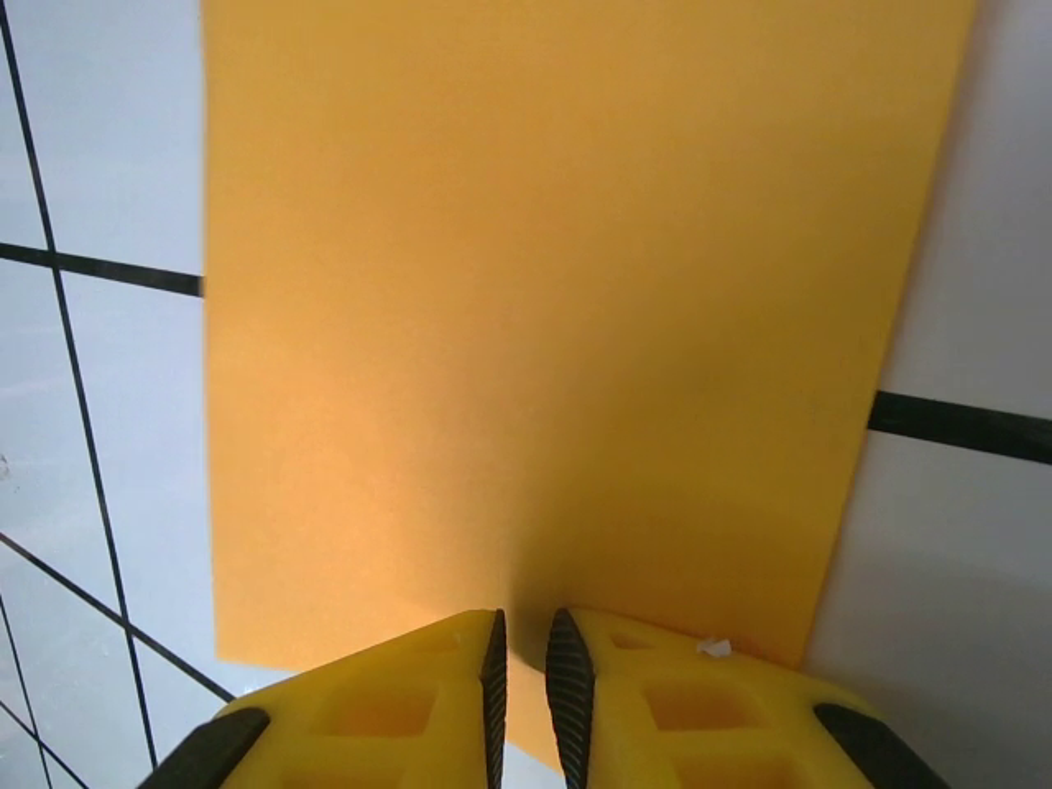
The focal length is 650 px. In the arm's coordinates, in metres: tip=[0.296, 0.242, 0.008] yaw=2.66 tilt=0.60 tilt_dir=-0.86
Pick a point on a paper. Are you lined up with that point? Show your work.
Paper: at (556, 263)
Where the gripper would land if it went straight down: (543, 637)
Gap right in the image: about 0.004 m
Gap up in the image: about 0.053 m
Image right, in the arm's axes = (cos(yaw), sin(yaw)) = (cos(2.66), sin(2.66)) = (-0.886, 0.463)
Image up, in the arm's axes = (-sin(yaw), cos(yaw)) = (-0.463, -0.886)
Move = gap right * image right + gap up * image up = 0.004 * (-0.886, 0.463) + 0.053 * (-0.463, -0.886) = (-0.028, -0.045) m
Goal = tip + move = (0.296, 0.242) + (-0.028, -0.045) = (0.268, 0.197) m
Distance to move = sqrt((-0.028)^2 + (-0.045)^2) = 0.053 m
Lined up (within 0.02 m)? 0.053 >= 0.02, so no
